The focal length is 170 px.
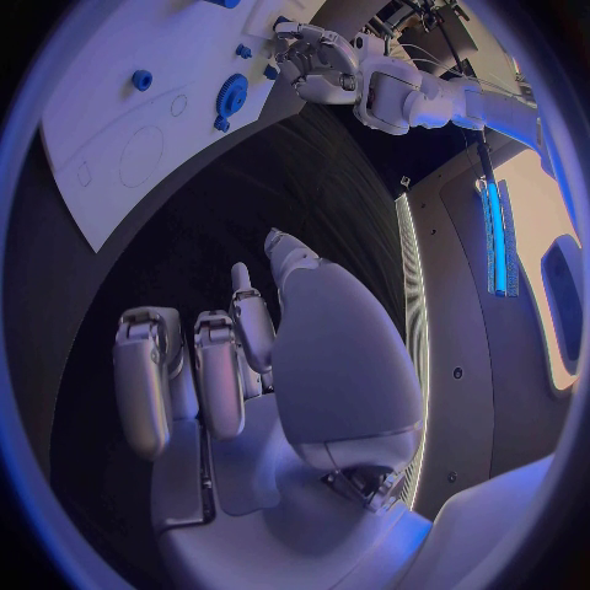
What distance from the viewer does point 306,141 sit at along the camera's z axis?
1.217 meters

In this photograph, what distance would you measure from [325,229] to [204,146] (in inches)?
35.36

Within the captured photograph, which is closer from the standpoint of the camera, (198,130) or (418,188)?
(198,130)

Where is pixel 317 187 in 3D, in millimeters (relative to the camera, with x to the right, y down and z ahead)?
(201, -623, 1105)

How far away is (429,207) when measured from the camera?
5.962 ft

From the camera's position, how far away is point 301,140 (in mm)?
1165

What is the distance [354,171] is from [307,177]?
1.046 meters

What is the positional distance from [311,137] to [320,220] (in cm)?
87.2

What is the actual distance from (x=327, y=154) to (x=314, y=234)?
0.966 meters

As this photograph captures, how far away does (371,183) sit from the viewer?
1.995 metres

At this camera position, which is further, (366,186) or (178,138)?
(366,186)

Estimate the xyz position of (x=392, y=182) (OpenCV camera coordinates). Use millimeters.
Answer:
(1975, -1727, 2568)

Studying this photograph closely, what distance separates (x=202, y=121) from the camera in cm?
16.9

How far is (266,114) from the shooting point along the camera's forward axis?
358mm

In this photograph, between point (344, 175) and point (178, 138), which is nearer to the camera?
point (178, 138)

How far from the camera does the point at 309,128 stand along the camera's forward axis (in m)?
1.346

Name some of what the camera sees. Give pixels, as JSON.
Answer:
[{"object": "gear", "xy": [231, 94]}]

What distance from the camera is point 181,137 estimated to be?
0.155 m
